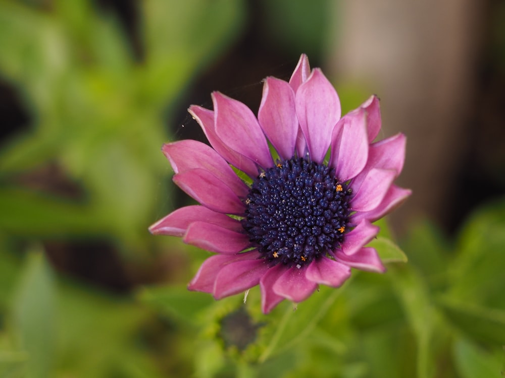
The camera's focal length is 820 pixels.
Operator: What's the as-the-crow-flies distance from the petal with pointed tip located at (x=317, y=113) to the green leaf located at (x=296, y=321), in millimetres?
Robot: Roughly 40 mm
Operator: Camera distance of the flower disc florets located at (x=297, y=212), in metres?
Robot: Roughly 0.161 m
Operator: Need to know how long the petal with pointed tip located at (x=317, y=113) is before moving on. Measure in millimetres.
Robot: Roughly 17 mm
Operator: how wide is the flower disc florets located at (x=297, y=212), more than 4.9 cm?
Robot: No
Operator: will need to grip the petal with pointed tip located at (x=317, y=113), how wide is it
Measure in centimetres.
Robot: Roughly 0.8 cm
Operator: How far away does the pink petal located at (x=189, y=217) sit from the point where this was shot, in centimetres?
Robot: Roughly 14.2 cm
